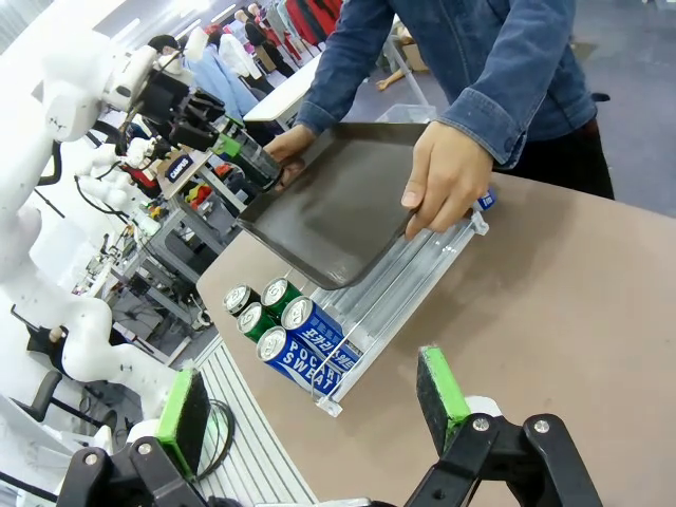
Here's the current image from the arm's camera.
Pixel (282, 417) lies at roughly 59.0 cm from the camera.
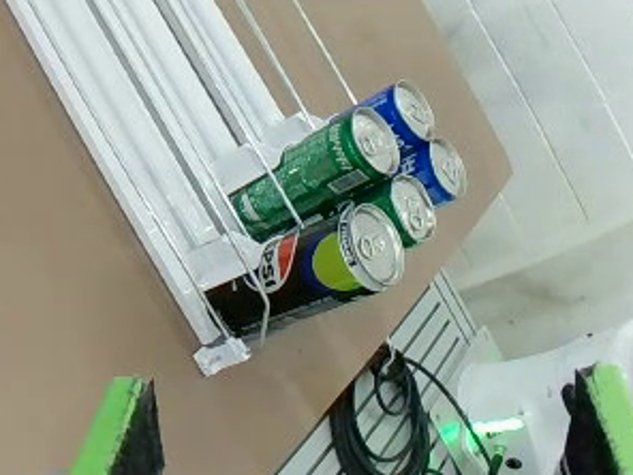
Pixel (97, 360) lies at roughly 46.6 cm from the camera.
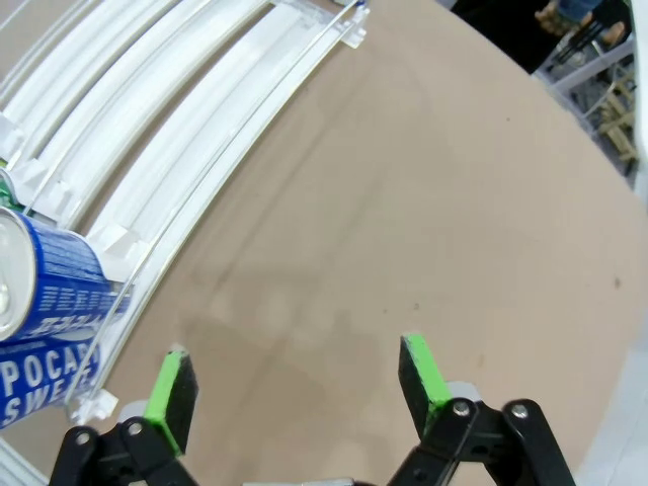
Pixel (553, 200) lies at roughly 32.8 cm from the camera.
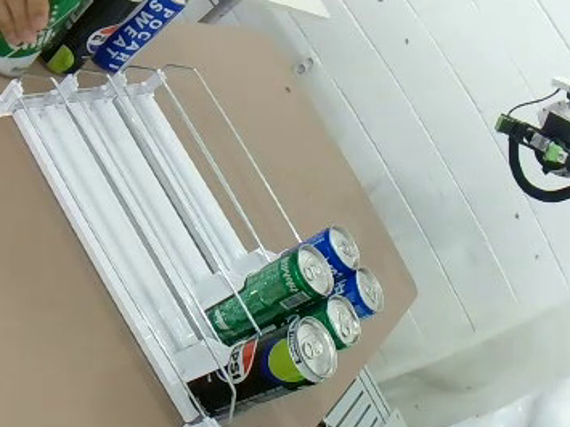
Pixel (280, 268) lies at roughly 52.4 cm from the camera.
